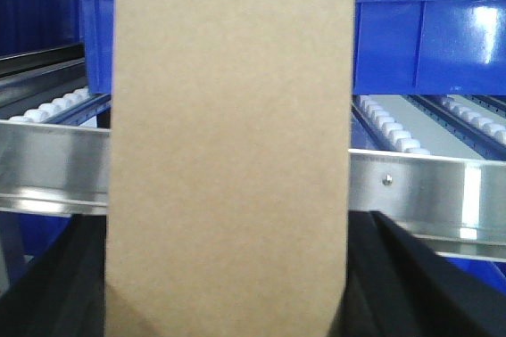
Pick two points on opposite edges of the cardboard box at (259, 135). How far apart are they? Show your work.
True size ≈ 4.7 cm
Edge pixels: (110, 131), (349, 139)
Size in pixels = sqrt((349 - 110)^2 + (139 - 131)^2) = 239 px
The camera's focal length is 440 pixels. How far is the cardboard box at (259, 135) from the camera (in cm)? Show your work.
Depth = focal length * true size / size in pixels = 440 * 4.7 / 239 = 8.7 cm
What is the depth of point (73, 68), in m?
0.79
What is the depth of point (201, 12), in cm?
8.5
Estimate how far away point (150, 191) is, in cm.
8.8
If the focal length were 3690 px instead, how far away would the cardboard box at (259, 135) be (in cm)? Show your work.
Depth = focal length * true size / size in pixels = 3690 * 4.7 / 239 = 72.6 cm
